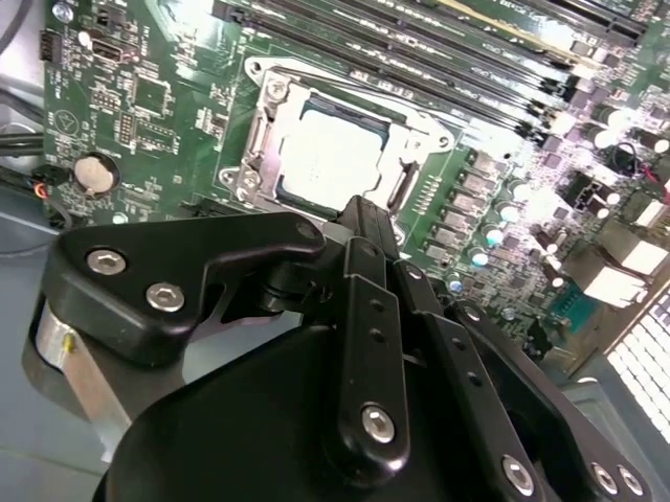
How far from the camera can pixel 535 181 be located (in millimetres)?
208

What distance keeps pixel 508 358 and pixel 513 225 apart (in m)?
0.128

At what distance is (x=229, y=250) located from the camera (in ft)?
0.305

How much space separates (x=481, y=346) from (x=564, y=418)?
0.084 feet

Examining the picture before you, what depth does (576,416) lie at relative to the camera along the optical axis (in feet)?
0.310

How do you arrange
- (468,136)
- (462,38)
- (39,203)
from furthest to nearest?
1. (39,203)
2. (468,136)
3. (462,38)

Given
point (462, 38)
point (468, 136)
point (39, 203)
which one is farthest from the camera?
point (39, 203)

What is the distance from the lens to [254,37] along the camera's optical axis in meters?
0.184

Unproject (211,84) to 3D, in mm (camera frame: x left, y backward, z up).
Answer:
(58, -195, 78)

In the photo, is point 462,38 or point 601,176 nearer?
point 462,38

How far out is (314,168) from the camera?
0.204m

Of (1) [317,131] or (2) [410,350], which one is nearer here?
(2) [410,350]

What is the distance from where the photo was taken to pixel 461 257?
23.1cm

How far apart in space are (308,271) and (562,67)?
0.490 ft

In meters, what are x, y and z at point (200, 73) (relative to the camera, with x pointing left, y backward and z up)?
(0.063, -0.194, 0.082)

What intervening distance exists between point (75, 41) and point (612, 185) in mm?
268

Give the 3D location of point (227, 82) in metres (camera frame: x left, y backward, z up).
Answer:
(0.050, -0.194, 0.078)

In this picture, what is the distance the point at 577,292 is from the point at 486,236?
66 mm

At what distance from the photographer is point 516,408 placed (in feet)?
0.330

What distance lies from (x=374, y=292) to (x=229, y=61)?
5.68 inches

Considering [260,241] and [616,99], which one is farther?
[616,99]

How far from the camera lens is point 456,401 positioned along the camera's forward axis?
0.078 metres

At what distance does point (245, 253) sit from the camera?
0.096m
